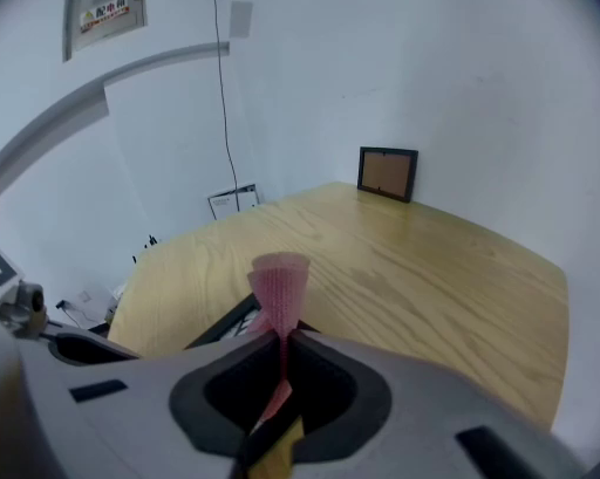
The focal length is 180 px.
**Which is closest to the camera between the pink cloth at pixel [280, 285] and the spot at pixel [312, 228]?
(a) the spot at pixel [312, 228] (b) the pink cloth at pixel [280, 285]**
(b) the pink cloth at pixel [280, 285]

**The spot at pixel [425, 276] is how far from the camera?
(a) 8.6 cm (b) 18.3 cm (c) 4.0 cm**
(b) 18.3 cm

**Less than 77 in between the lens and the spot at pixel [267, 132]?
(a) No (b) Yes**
(b) Yes

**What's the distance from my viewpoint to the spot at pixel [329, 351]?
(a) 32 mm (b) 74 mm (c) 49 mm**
(b) 74 mm

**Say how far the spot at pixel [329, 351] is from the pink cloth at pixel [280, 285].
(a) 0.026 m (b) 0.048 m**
(b) 0.048 m

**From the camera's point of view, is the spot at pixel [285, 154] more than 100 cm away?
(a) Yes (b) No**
(b) No

